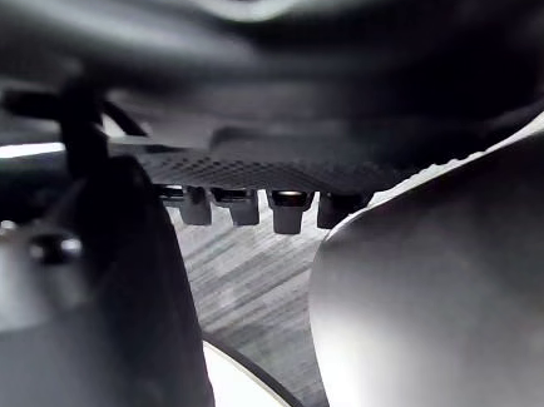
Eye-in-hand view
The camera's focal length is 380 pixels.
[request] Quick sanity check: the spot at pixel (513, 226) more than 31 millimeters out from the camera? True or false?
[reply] True
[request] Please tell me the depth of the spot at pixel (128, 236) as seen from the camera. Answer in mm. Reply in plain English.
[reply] As far as I can tell, the spot at pixel (128, 236) is 60 millimeters from the camera.
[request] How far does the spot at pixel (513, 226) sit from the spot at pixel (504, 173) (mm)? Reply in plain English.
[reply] From the spot at pixel (504, 173) to the spot at pixel (513, 226) it is 12 millimeters.
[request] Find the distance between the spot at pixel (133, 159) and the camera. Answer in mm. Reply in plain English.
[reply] As far as I can tell, the spot at pixel (133, 159) is 65 millimeters from the camera.
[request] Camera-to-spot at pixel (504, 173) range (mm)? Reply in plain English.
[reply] The spot at pixel (504, 173) sits 73 millimeters from the camera.
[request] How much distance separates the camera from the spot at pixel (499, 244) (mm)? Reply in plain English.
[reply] Looking through the camera, the spot at pixel (499, 244) is about 66 millimeters away.
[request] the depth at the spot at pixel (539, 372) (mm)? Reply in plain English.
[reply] The z-distance from the camera to the spot at pixel (539, 372) is 55 millimeters.
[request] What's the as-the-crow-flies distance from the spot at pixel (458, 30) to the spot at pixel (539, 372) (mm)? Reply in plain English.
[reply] Measured in 3D, the distance from the spot at pixel (458, 30) to the spot at pixel (539, 372) is 52 millimeters.
